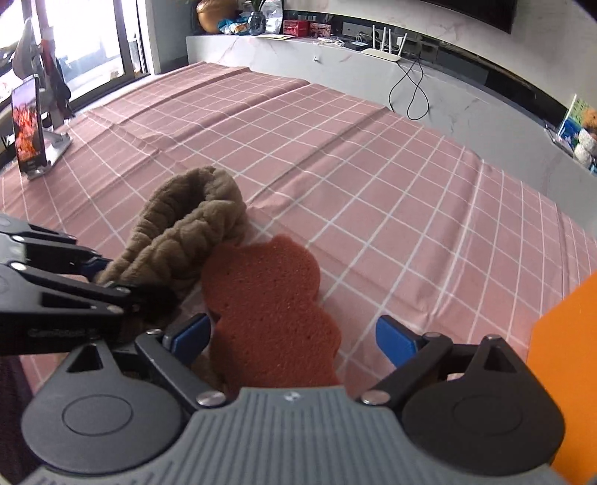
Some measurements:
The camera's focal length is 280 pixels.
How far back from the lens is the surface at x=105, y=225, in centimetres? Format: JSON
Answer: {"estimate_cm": 22.3}
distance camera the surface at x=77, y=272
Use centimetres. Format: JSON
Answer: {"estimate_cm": 15.1}
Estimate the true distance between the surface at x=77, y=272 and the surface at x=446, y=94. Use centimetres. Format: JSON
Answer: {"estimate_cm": 142.0}
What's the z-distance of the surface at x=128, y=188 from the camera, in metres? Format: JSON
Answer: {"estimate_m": 0.255}
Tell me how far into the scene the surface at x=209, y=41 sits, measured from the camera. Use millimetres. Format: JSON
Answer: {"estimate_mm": 1636}
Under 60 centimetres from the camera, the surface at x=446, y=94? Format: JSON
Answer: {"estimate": false}
